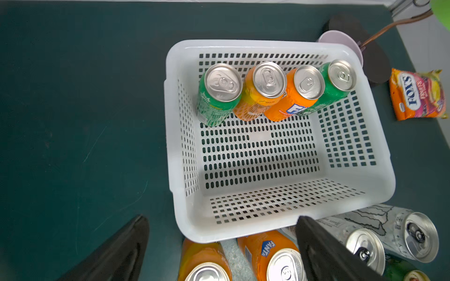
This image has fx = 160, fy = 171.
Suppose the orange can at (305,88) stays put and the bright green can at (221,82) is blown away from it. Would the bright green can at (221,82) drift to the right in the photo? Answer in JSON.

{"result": "no"}

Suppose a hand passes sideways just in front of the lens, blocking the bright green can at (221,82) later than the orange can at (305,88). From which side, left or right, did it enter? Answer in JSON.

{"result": "right"}

